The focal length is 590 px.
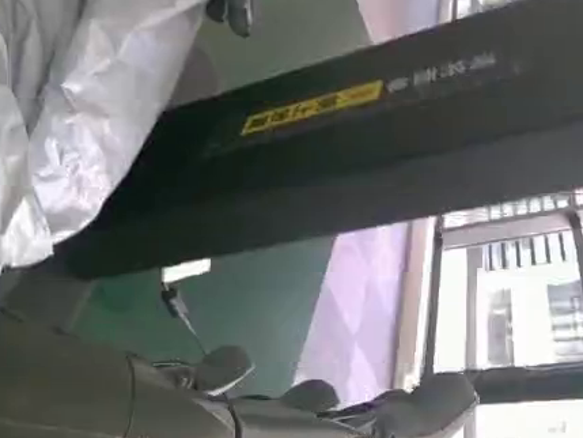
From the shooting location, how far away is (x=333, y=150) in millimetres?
317

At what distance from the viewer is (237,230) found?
13.15 inches

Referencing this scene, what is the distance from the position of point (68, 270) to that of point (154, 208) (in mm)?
82

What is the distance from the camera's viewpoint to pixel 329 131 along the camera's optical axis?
33.4 centimetres

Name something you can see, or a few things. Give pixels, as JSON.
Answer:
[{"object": "crumpled silver-grey parcel", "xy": [59, 59]}]

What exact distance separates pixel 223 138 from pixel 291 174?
86 mm

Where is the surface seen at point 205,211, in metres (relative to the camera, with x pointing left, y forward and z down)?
(0.048, 0.333, -0.004)

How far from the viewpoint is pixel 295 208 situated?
0.314 meters

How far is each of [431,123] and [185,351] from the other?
0.310m

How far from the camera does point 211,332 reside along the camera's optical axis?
1.799 feet

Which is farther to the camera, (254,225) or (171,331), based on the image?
(171,331)

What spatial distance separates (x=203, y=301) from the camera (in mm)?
541

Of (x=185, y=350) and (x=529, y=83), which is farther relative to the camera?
(x=185, y=350)

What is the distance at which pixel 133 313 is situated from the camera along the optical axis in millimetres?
449

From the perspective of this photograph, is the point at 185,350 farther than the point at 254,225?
Yes

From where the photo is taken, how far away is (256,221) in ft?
1.069

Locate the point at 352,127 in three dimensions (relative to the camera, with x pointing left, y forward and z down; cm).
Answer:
(-3.4, 32.6, -5.0)
